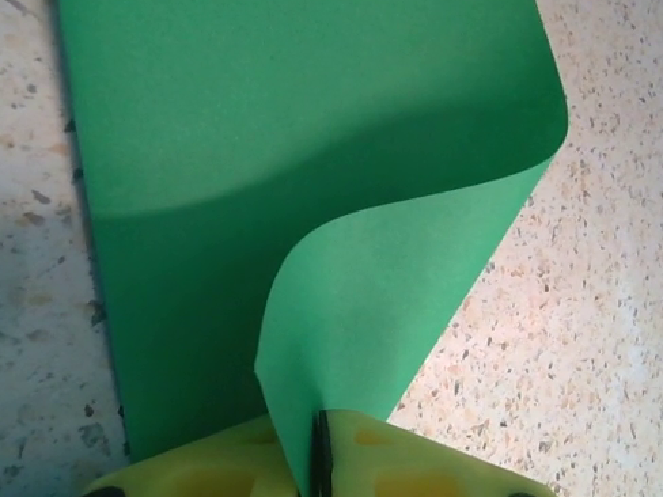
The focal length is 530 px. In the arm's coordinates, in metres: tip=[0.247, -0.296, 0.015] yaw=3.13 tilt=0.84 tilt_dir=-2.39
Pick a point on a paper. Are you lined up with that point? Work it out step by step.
Paper: pixel (283, 91)
Spot straight below the gripper: (295, 425)
Offset right in the image: about -0.007 m
Offset up in the image: about 0.062 m
Image right, in the arm's axes = (cos(yaw), sin(yaw)) = (cos(3.13), sin(3.13)) = (-1.000, 0.012)
Image up, in the arm's axes = (-sin(yaw), cos(yaw)) = (-0.012, -1.000)
Move = offset right * image right + offset up * image up = -0.007 * (-1.000, 0.012) + 0.062 * (-0.012, -1.000) = (0.006, -0.062) m
Goal = tip + move = (0.247, -0.296) + (0.006, -0.062) = (0.253, -0.358) m
Distance to move = sqrt(0.006^2 + (-0.062)^2) = 0.062 m
Lined up (within 0.02 m)? 0.062 >= 0.02, so no
